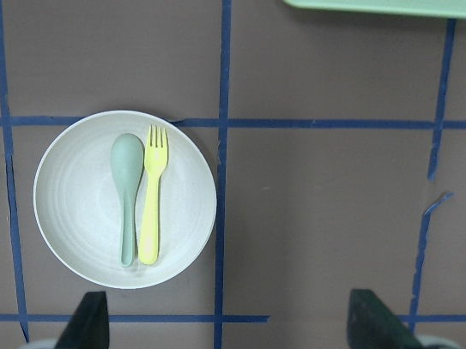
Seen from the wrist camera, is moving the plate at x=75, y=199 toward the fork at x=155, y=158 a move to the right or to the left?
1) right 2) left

1

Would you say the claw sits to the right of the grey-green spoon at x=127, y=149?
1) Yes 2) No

1

